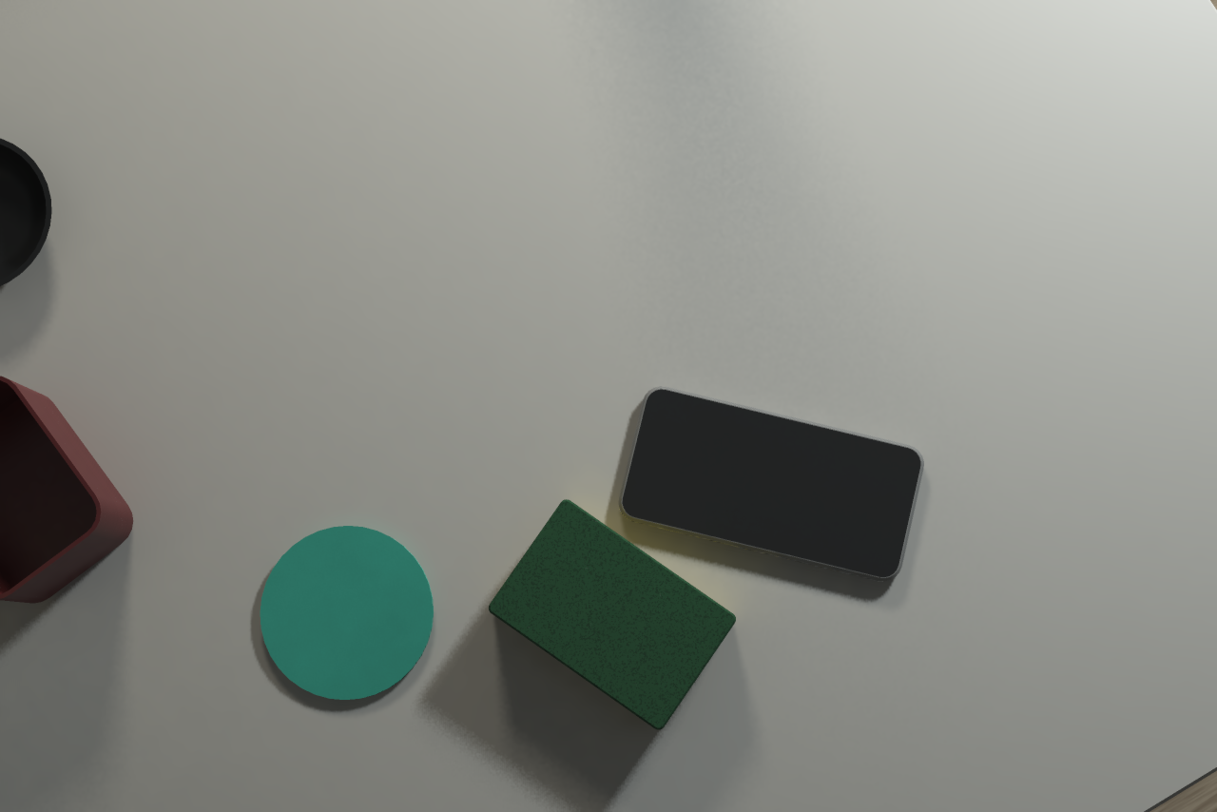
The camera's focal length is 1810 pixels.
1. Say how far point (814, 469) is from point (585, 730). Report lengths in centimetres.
My estimate is 18.0 centimetres.
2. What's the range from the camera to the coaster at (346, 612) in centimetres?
Depth: 93.7 centimetres.
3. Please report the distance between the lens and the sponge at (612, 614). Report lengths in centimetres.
90.8 centimetres from the camera.
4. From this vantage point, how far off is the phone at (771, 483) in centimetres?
Its depth is about 93.9 centimetres.
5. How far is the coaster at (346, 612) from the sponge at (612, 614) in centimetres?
Close to 14.1 centimetres.
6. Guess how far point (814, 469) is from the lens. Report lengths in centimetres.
Approximately 94.0 centimetres.
